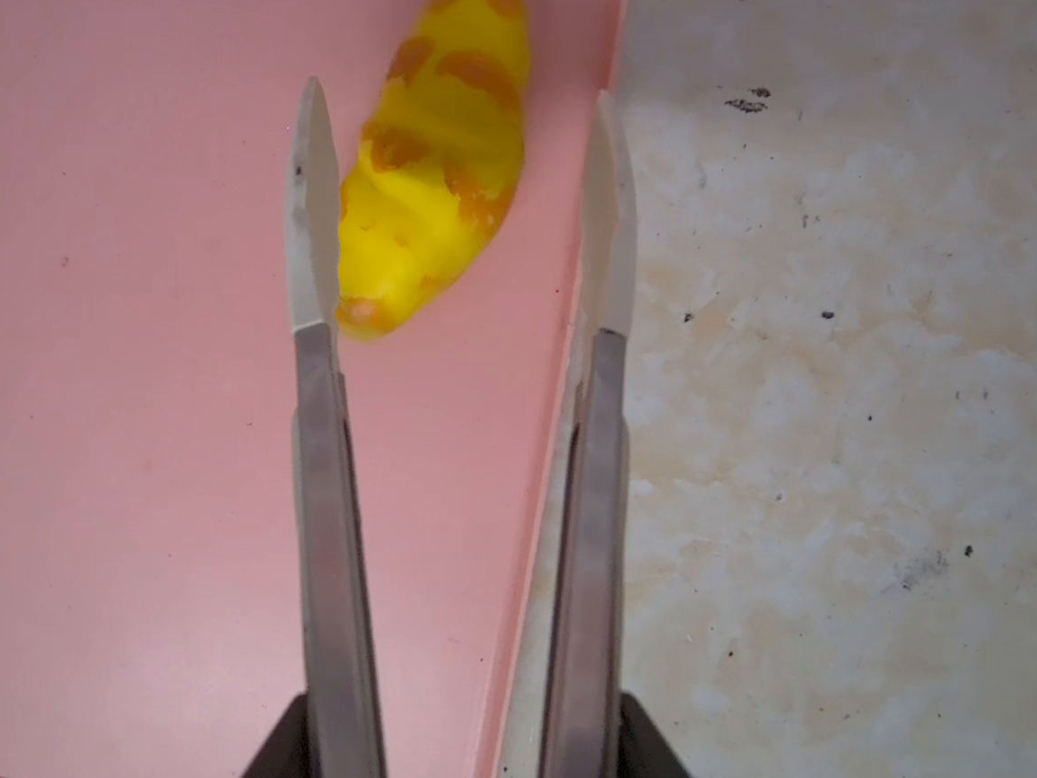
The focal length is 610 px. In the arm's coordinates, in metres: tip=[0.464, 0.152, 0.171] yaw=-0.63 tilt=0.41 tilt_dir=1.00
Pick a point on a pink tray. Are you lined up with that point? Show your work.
Pink tray: at (126, 3)
Going straight down, the gripper lands at: (455, 498)
Offset right in the image: about -0.126 m
Offset up in the image: about 0.182 m
Image right, in the arm's axes = (cos(yaw), sin(yaw)) = (cos(-0.63), sin(-0.63)) = (0.808, -0.589)
Image up, in the arm's axes = (-sin(yaw), cos(yaw)) = (0.589, 0.808)
Move = offset right * image right + offset up * image up = -0.126 * (0.808, -0.589) + 0.182 * (0.589, 0.808) = (0.005, 0.221) m
Target = tip + move = (0.464, 0.152) + (0.005, 0.221) = (0.469, 0.373) m
Length of the move = sqrt(0.005^2 + 0.221^2) = 0.221 m
Lined up (within 0.02 m)? 0.221 >= 0.02, so no
